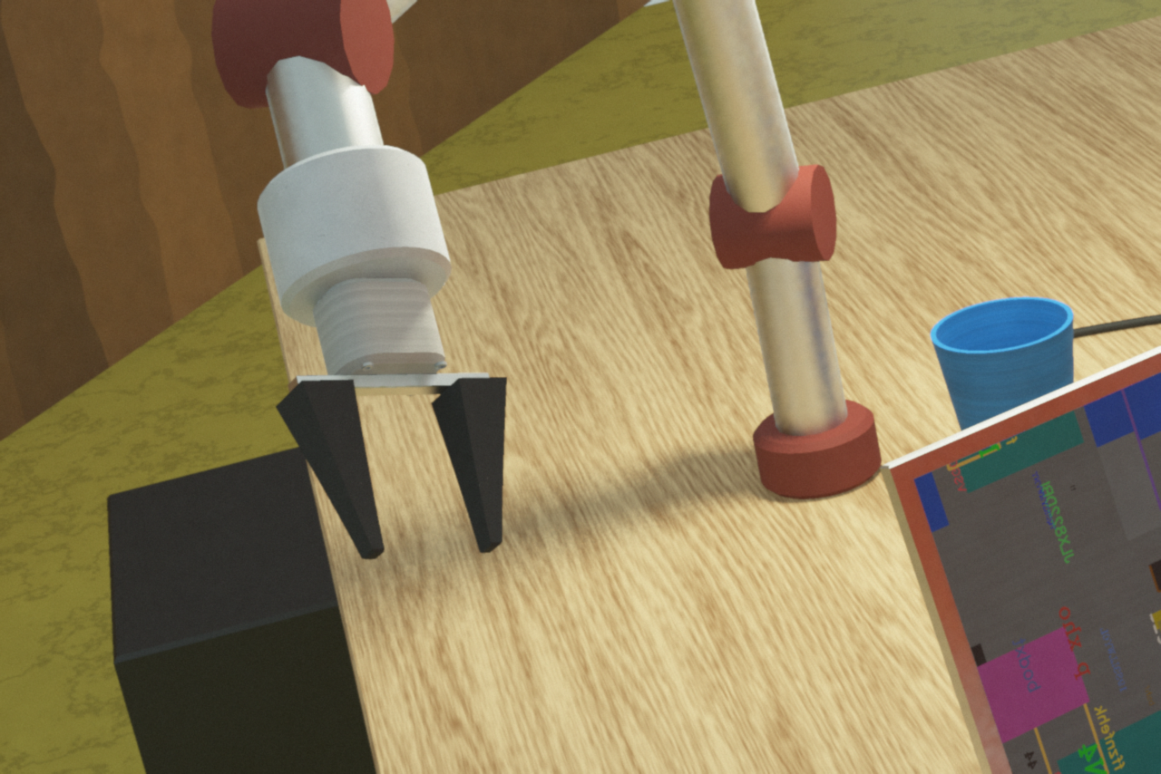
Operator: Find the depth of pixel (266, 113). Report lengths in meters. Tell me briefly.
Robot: Pixel (266, 113) lies at roughly 4.93 m from the camera.
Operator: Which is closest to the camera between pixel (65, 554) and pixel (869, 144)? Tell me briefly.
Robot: Of pixel (65, 554) and pixel (869, 144), the one in front from the camera's view is pixel (869, 144).
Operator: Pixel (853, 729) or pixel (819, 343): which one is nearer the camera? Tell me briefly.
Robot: For pixel (853, 729) versus pixel (819, 343), closer to the camera is pixel (853, 729).
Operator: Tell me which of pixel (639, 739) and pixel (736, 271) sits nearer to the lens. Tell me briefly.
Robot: Weighing pixel (639, 739) against pixel (736, 271) for camera distance, the nearer is pixel (639, 739).
